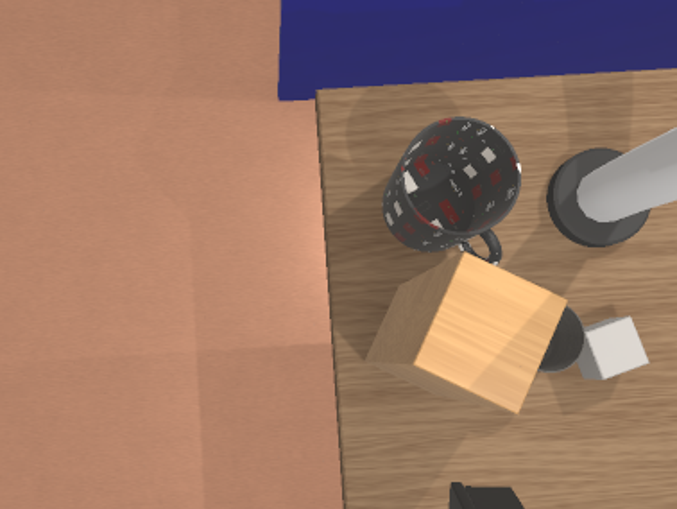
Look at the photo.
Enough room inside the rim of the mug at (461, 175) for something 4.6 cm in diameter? Yes.
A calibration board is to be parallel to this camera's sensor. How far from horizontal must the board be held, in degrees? 9
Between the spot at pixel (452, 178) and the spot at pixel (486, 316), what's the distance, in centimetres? 27.2
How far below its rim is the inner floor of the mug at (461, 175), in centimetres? 11.5
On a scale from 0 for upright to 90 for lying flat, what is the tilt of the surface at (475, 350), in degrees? 90
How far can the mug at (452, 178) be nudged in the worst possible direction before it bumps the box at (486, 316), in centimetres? 3.4
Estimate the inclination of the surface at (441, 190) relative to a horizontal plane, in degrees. 0
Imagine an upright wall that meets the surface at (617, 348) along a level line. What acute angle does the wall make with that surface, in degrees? 90
